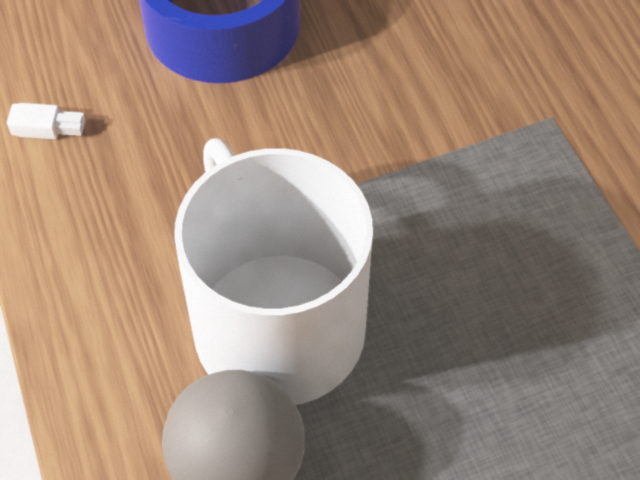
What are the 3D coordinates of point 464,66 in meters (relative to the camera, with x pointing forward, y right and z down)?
(0.711, 0.089, -0.106)

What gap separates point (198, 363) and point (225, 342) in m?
0.065

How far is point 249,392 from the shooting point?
52.5 cm

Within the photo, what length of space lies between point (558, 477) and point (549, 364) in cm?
6.1

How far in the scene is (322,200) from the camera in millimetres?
576

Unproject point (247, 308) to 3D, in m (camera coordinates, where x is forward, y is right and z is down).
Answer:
(0.509, -0.032, 0.030)

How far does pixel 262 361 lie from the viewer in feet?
1.796

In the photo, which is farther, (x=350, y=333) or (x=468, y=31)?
(x=468, y=31)

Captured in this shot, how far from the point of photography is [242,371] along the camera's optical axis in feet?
1.777

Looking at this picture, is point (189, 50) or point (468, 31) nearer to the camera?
point (189, 50)

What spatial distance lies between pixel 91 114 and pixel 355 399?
24.1 centimetres

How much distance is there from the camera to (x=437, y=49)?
71.9cm

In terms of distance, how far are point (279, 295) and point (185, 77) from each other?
0.166m

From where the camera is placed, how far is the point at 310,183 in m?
0.569

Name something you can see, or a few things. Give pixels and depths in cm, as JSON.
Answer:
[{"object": "plug", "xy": [43, 121], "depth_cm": 67.1}, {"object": "ball", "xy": [233, 430], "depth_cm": 51.3}]

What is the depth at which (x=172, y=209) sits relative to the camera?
0.655m

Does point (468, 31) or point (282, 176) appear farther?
point (468, 31)

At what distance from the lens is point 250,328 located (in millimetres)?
521
